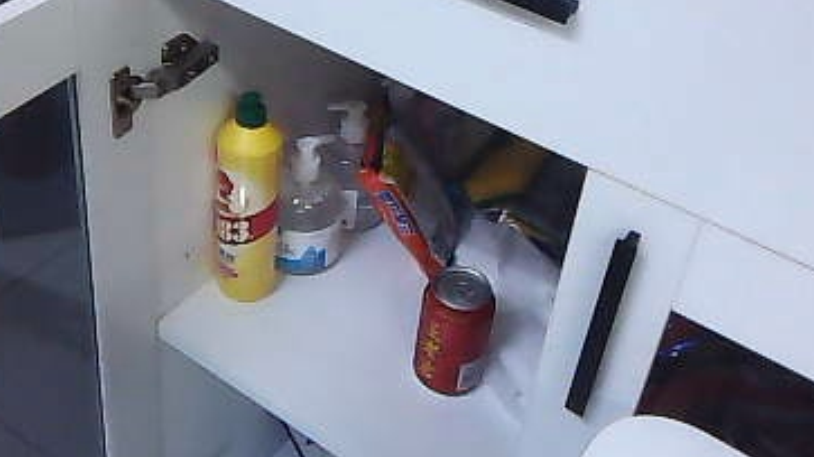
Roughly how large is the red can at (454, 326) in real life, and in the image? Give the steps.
Real size ≈ 12.0 cm
Endpoints: (444, 393), (464, 267)
Apparent size = √((464 - 444)² + (393 - 267)²) = 128 px
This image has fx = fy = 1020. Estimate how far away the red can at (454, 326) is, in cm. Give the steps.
Distance from the camera = focal length × real size / apparent size = 1020 × 12.0 / 128 = 95.6 cm
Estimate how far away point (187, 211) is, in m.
0.950
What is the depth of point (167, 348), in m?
1.015
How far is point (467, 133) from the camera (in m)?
1.169
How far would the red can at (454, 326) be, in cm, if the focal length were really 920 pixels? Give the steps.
Distance from the camera = focal length × real size / apparent size = 920 × 12.0 / 128 = 86.2 cm
